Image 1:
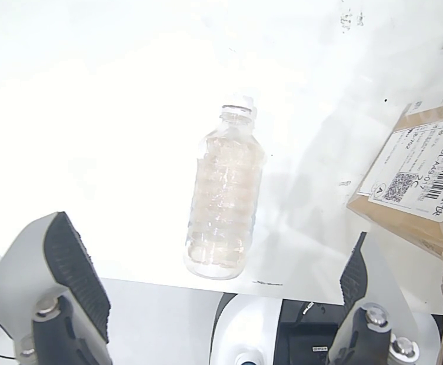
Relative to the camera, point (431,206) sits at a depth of 0.181 m.
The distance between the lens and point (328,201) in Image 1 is 0.320 m.
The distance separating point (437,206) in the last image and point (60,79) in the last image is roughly 0.374 m.
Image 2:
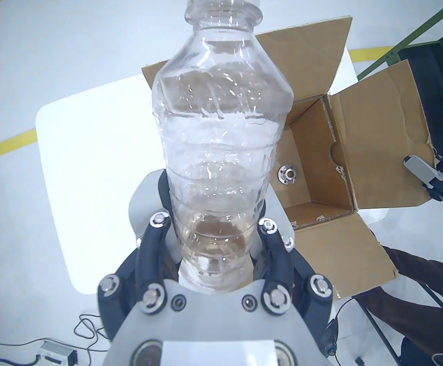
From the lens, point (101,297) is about 0.060 m away.
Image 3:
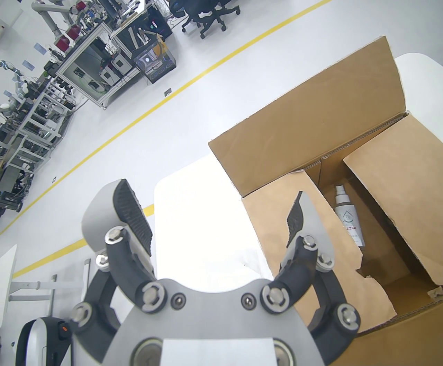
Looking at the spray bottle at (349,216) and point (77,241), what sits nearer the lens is the spray bottle at (349,216).
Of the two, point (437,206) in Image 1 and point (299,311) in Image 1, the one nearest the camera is point (437,206) in Image 1.
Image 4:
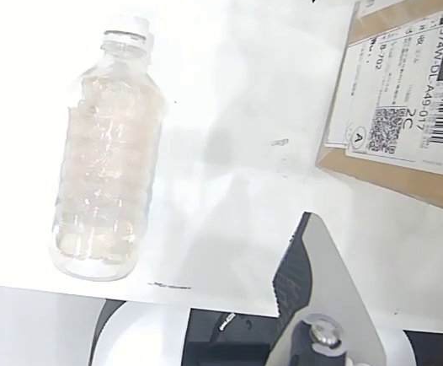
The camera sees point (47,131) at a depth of 0.296 m.
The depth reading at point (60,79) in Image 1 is 0.322 m.
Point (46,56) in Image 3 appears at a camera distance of 4.134 m.
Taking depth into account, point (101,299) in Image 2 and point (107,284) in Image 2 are 0.006 m apart.
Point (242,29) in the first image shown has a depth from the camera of 0.310 m.
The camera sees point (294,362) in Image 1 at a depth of 0.592 m.
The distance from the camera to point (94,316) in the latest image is 0.974 m.
